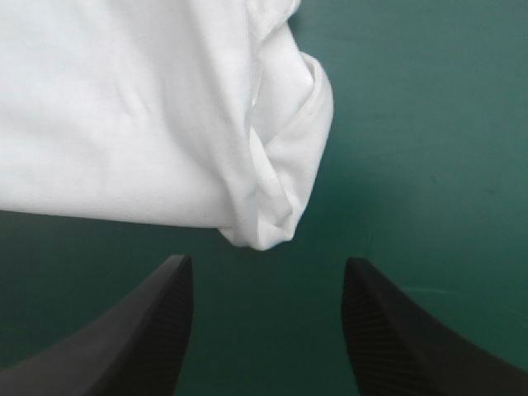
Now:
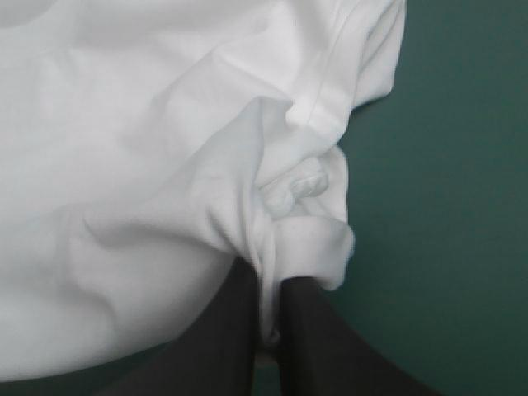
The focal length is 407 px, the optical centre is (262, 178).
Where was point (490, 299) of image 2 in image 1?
[526, 69]
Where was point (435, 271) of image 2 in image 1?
[456, 30]
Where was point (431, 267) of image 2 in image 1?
[451, 24]
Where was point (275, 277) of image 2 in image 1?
moved
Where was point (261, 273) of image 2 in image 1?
moved
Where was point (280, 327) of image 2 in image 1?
on the gripper
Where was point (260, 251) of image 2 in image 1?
moved
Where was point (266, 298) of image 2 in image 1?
moved
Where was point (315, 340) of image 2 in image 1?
on the gripper
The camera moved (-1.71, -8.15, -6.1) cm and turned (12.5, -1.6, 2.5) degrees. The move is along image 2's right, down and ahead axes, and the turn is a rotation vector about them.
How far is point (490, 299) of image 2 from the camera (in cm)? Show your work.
Same point in image 1: (526, 69)
Lens distortion: small
Corrected for the turn = (526, 69) rotated by (-12.5, 1.6, -2.5) degrees = (529, 148)
Shift in y = 148 - 299 = -151 px
Pixels from centre = 148 - 178 = -30 px
Depth = (focal length * move down - pixels from centre * move ahead) / shift = (407 * (-8.15) - (-30) * (-6.1)) / (-151) = (-3317.05 - 183) / (-151) = -3500.05 / (-151) = 23.2 cm
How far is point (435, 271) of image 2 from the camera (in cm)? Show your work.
Same point in image 1: (456, 30)
Lens distortion: small
Corrected for the turn = (456, 30) rotated by (-12.5, 1.6, -2.5) degrees = (455, 115)
Shift in y = 115 - 271 = -156 px
Pixels from centre = 115 - 178 = -63 px
Depth = (focal length * move down - pixels from centre * move ahead) / shift = (407 * (-8.15) - (-63) * (-6.1)) / (-156) = (-3317.05 - 384.3) / (-156) = -3701.35 / (-156) = 23.7 cm
